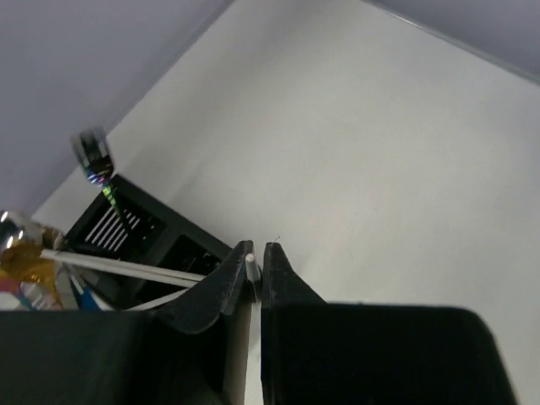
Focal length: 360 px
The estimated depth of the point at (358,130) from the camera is 53.1 cm.
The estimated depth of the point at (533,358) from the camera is 41.5 cm.
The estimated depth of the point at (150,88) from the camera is 58.1 cm.
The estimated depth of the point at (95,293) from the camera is 35.0 cm.
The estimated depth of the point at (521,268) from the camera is 45.2 cm.
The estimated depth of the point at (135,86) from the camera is 56.9 cm.
